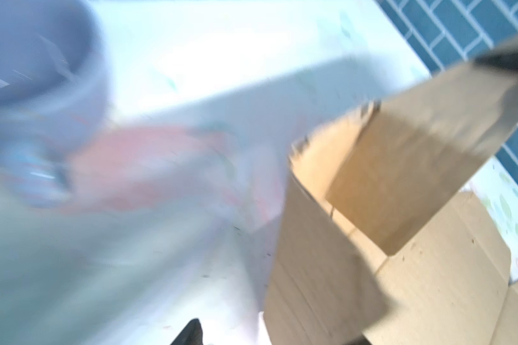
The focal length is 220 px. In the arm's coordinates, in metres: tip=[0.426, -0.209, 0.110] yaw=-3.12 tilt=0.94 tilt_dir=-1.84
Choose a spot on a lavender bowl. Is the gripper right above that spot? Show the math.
Lavender bowl: pixel (28, 75)
Spot straight below the gripper: (221, 317)
Gap right in the image ~ -0.168 m
Gap up in the image ~ 0.166 m
Image right, in the arm's axes = (cos(yaw), sin(yaw)) = (cos(-3.12), sin(-3.12)) = (-1.000, -0.022)
Image up, in the arm's axes = (-sin(yaw), cos(yaw)) = (0.022, -1.000)
Move = gap right * image right + gap up * image up = -0.168 * (-1.000, -0.022) + 0.166 * (0.022, -1.000) = (0.172, -0.162) m
Target = tip + move = (0.426, -0.209) + (0.172, -0.162) = (0.598, -0.371) m
Distance to move = sqrt(0.172**2 + (-0.162)**2) = 0.236 m
Lined up (within 0.02 m)? 0.236 >= 0.02, so no
